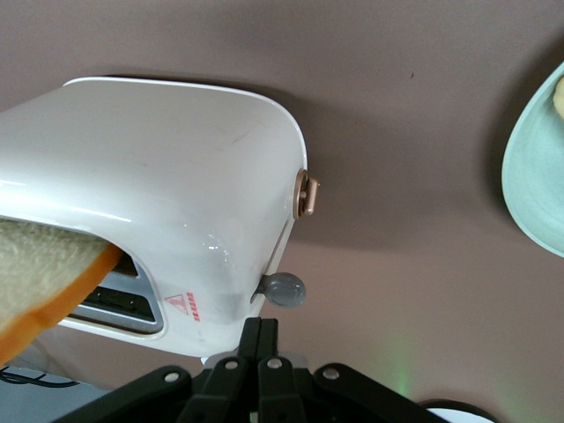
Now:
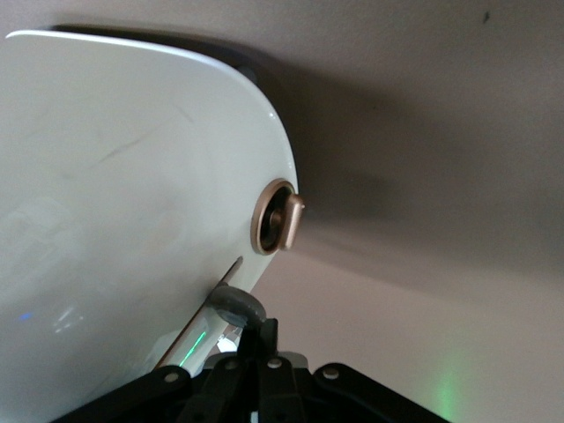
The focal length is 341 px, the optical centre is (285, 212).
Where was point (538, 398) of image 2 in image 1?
[461, 320]
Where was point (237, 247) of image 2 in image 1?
[289, 206]
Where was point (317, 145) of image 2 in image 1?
[316, 151]
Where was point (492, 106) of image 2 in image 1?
[418, 118]
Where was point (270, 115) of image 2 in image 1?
[296, 128]
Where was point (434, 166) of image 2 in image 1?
[389, 156]
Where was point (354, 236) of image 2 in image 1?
[337, 216]
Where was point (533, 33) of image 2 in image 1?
[432, 83]
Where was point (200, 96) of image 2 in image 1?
[262, 114]
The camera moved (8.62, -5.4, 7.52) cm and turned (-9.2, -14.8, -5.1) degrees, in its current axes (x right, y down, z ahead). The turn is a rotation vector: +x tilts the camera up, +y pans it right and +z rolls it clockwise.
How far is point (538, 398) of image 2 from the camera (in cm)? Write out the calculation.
Match in image 1: (461, 320)
Lens distortion: small
Corrected for the turn = (461, 320) rotated by (9.2, 14.8, 5.1) degrees = (570, 297)
Disparity in y = 297 − 398 = -101 px
Pixels from centre = 297 − 212 = 85 px
Depth = (focal length × move down − pixels from centre × move ahead) / disparity = (341 × (-5.4) − 85 × 7.52) / (-101) = (-1841.4 − 639.2) / (-101) = -2480.6 / (-101) = 24.6 cm
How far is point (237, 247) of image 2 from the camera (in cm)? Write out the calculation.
Match in image 1: (289, 206)
Lens distortion: small
Corrected for the turn = (289, 206) rotated by (9.2, 14.8, 5.1) degrees = (383, 154)
Disparity in x = 383 − 237 = 146 px
Pixels from centre = 383 − 285 = 98 px
Depth = (focal length × move right − pixels from centre × move ahead) / disparity = (341 × 8.62 − 98 × 7.52) / 146 = (2939.42 − 736.96) / 146 = 2202.46 / 146 = 15.1 cm
